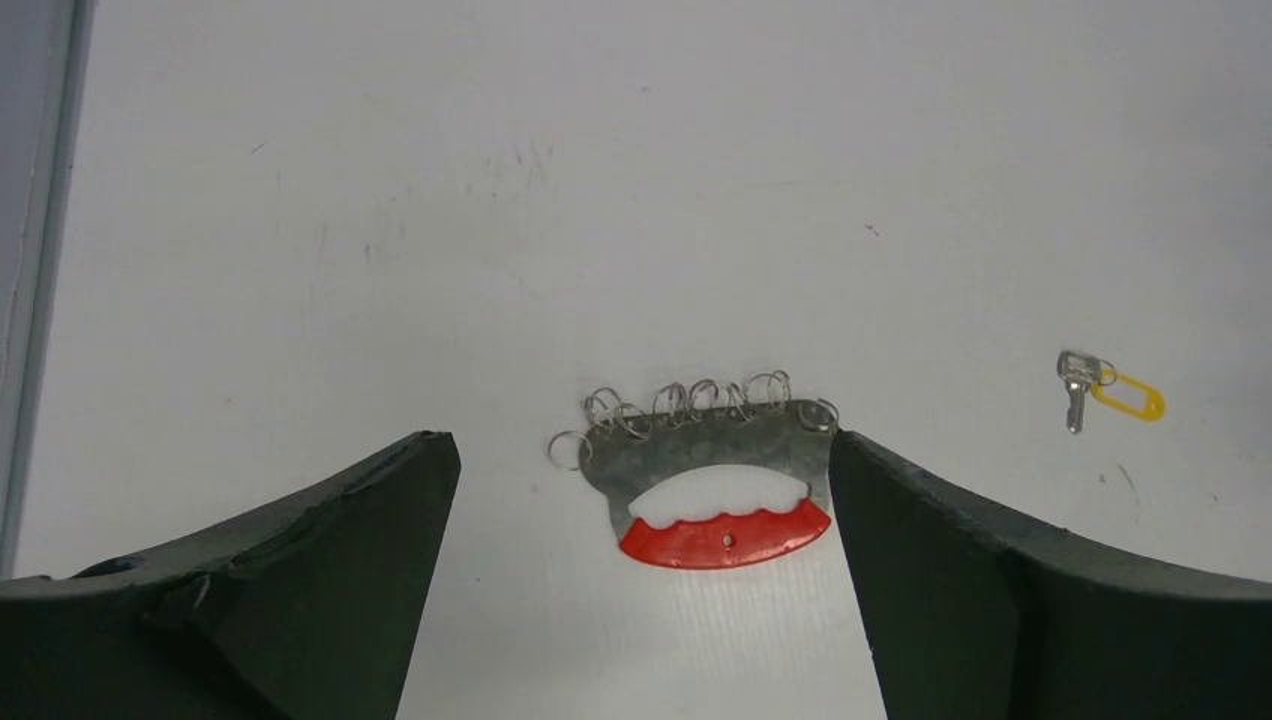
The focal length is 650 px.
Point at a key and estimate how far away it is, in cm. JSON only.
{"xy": [1079, 368], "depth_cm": 40.2}
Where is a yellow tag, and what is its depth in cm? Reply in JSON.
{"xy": [1151, 413], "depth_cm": 39.6}
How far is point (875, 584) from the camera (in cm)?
11.9
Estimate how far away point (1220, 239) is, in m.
0.43
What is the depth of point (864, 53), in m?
0.46
